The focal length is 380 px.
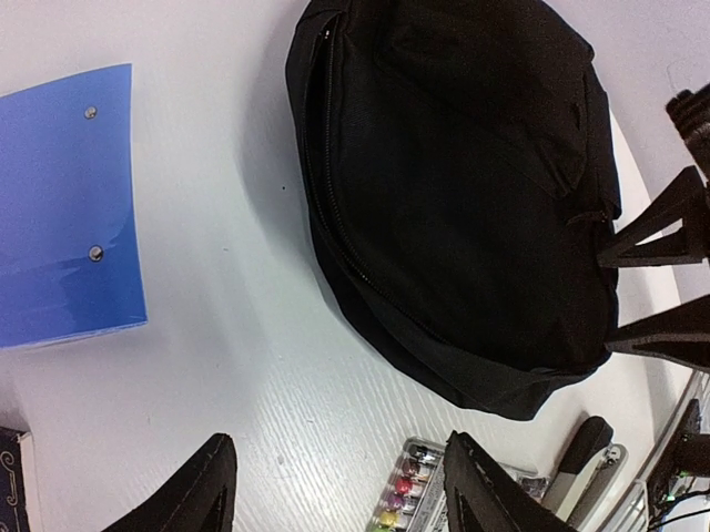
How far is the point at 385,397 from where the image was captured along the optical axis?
22.5 cm

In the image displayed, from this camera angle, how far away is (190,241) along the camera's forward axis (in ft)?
0.66

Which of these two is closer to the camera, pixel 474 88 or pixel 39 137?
pixel 39 137

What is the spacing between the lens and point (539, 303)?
0.868ft

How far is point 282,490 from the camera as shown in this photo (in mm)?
189

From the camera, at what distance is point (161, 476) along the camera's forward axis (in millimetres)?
167

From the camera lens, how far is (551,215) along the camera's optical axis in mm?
297

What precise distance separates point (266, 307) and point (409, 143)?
0.14 meters

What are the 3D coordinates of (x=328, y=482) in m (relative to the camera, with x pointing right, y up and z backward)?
(-0.010, -0.134, -0.200)

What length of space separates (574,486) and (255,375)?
28.1 centimetres

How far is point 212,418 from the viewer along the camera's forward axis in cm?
18.6

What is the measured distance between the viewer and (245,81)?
0.24 metres

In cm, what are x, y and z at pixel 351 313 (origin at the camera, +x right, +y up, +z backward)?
(0.3, -3.2, -22.5)

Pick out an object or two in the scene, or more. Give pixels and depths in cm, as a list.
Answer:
- student bag (466, 188): 25.9 cm

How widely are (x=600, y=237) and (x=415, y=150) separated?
21.5cm

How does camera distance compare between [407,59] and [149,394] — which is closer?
[149,394]

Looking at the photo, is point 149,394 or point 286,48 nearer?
point 149,394

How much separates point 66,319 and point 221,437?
4.99 inches
